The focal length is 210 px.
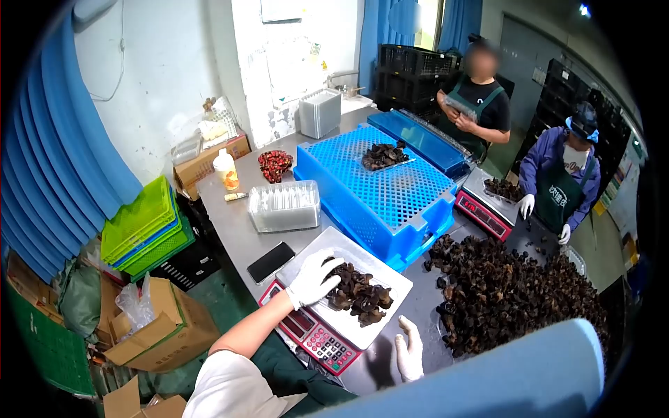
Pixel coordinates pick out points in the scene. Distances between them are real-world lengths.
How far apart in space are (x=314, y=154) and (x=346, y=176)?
165 mm

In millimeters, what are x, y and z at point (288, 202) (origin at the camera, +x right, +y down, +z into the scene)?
(-125, -31, 696)

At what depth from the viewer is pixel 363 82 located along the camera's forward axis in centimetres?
165.9

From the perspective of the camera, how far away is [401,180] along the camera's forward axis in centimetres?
66.5

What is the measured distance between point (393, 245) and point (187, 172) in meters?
1.028

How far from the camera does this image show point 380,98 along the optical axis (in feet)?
4.874

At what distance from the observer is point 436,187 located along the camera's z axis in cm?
64.8

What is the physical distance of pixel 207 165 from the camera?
100.7 centimetres

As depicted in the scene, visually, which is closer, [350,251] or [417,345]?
[417,345]

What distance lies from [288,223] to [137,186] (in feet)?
3.647

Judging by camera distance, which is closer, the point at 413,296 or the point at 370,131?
the point at 413,296

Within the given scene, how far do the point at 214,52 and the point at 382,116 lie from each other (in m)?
1.061

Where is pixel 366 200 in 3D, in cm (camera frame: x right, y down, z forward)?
(11.5, -3.5, 61.3)

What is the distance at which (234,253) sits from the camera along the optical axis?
673mm

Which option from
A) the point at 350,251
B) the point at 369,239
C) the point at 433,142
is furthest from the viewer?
the point at 433,142

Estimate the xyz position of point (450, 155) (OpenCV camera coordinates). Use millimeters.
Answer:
(524, -239, 773)

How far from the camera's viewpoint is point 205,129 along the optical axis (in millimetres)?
993

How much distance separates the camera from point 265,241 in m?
0.718

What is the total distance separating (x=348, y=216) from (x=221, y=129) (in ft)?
2.913

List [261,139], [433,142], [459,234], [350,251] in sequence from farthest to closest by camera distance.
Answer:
[261,139] → [433,142] → [459,234] → [350,251]

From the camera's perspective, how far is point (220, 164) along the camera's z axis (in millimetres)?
778

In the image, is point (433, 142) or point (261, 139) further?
point (261, 139)

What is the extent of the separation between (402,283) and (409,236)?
0.133 metres
